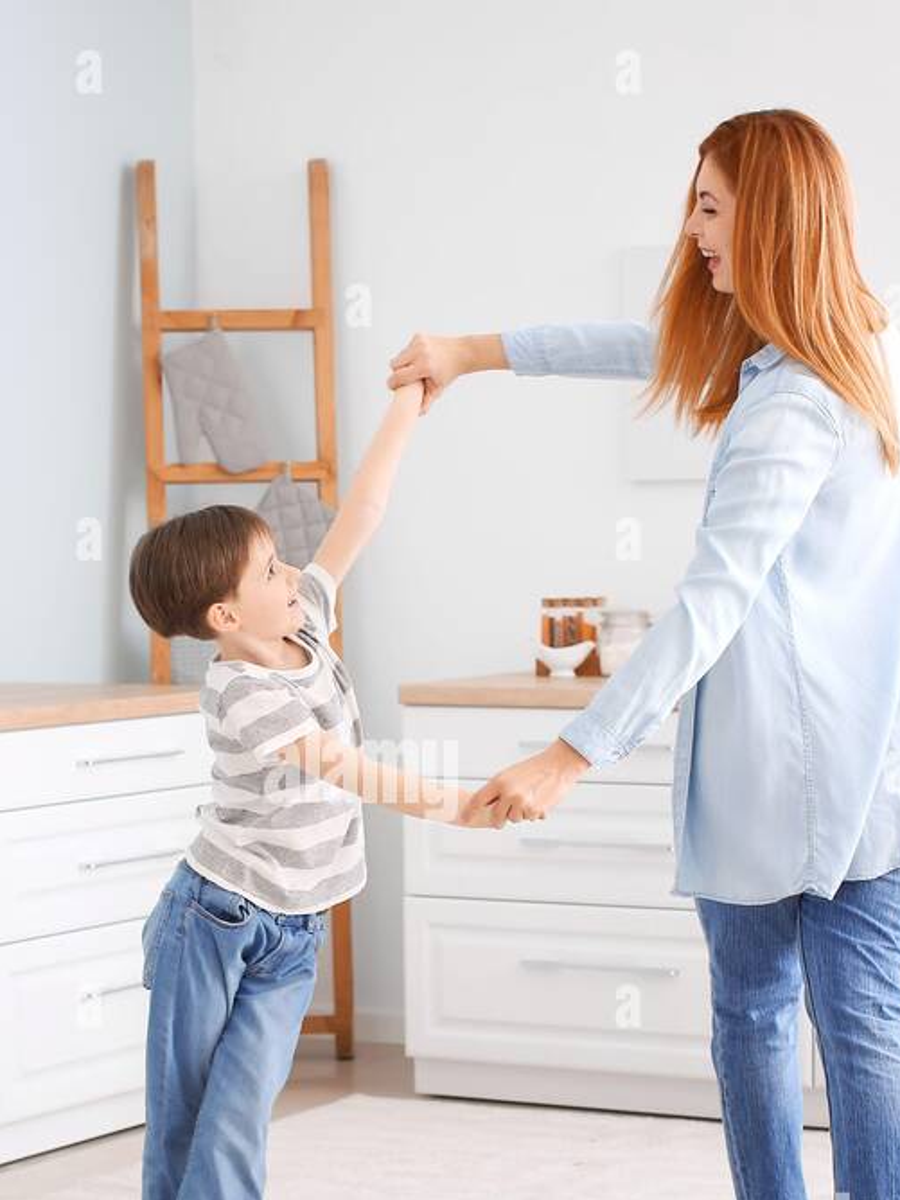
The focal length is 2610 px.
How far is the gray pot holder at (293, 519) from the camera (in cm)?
528.9
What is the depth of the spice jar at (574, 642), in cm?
492.2
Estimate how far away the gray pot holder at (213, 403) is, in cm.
532.8
